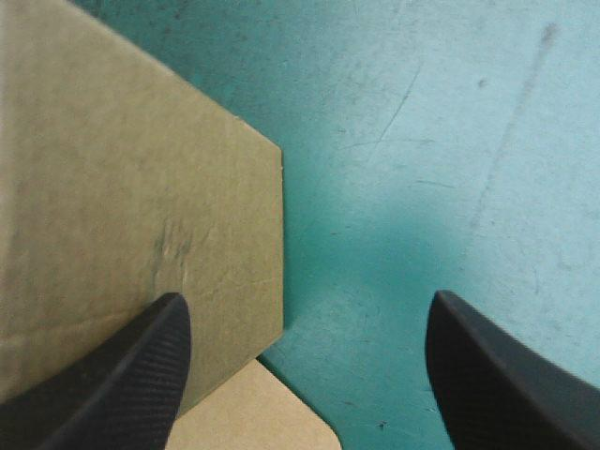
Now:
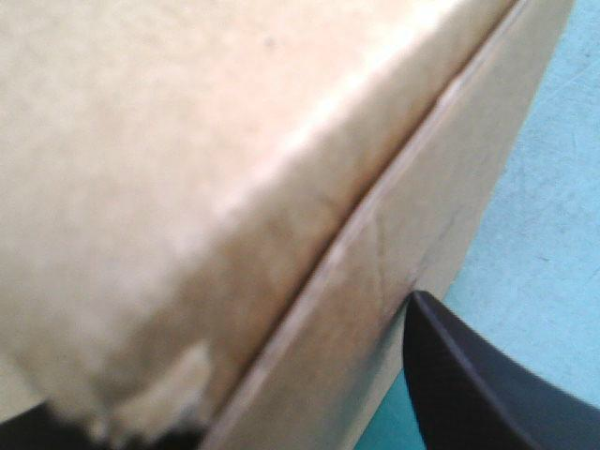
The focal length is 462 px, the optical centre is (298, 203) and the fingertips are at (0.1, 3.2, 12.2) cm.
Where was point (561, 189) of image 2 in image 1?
[349, 60]
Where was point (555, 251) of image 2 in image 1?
[350, 120]
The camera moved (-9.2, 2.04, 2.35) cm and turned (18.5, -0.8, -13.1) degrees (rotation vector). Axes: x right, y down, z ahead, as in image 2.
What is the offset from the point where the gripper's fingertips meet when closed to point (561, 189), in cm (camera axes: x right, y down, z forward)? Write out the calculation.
Match in image 1: (349, 60)
Lens distortion: small
Without the rotation = (349, 60) rotated by (-18.5, 0.8, 13.1) degrees = (367, 227)
Disparity in x = 367 - 561 = -194 px
Pixels from centre = 367 - 298 = 69 px
Depth = (focal length * move right - pixels from centre * move ahead) / disparity = (462 * (-9.2) - 69 * 2.35) / (-194) = (-4250.4 - 162.15) / (-194) = -4412.55 / (-194) = 22.7 cm
Right of the camera ~ 12.7 cm
Down from the camera ~ -0.6 cm
Offset = (right, down, depth) - fingertips = (12.7, -0.6, 22.7) - (0.1, 3.2, 12.2) = (12.6, -3.8, 10.5) cm
Would the fingertips close on that exact spot? no
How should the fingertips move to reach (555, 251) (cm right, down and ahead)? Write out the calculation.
Match in image 1: (350, 120)
Lens distortion: small
Without the rotation = (350, 120) rotated by (-18.5, 0.8, 13.1) degrees = (357, 284)
Disparity in x = 357 - 555 = -198 px
Pixels from centre = 357 - 298 = 59 px
Depth = (focal length * move right - pixels from centre * move ahead) / disparity = (462 * (-9.2) - 59 * 2.35) / (-198) = (-4250.4 - 138.65) / (-198) = -4389.05 / (-198) = 22.2 cm
Right of the camera = (x - centre x) * depth / focal length = (555 - 298) * 22.2 / 462 = 12.3 cm
Down from the camera = (y - centre y) * depth / focal length = (251 - 203) * 22.2 / 462 = 2.3 cm
Offset = (right, down, depth) - fingertips = (12.3, 2.3, 22.2) - (0.1, 3.2, 12.2) = (12.2, -0.9, 10.0) cm
Would the fingertips close on that exact spot? no
